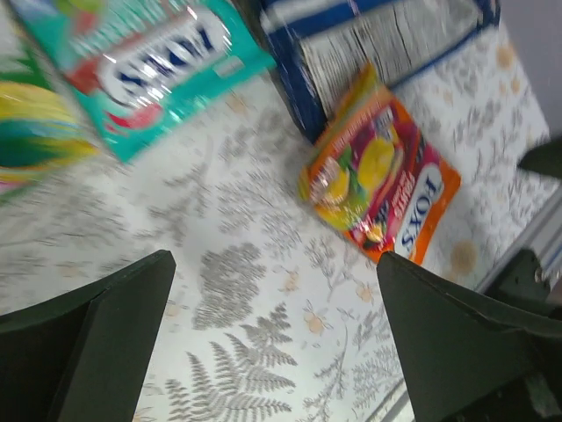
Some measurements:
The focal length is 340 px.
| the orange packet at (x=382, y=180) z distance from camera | 291 millimeters |
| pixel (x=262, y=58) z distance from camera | 264 millimeters |
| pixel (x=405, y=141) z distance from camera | 307 millimeters |
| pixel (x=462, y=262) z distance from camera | 374 millimeters |
